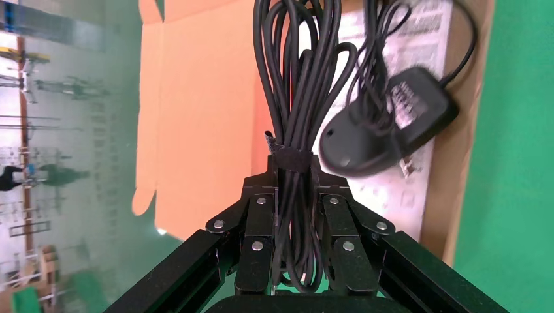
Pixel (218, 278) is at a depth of 0.102 m.
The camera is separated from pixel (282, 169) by 0.151 m.
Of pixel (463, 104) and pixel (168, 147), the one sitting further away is pixel (168, 147).
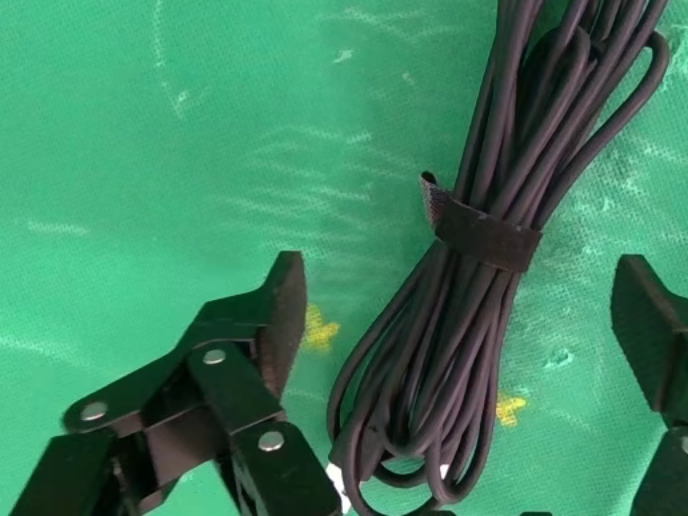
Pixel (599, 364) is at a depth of 0.166 m.
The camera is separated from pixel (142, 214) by 0.179 m.
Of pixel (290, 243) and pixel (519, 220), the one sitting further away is pixel (290, 243).
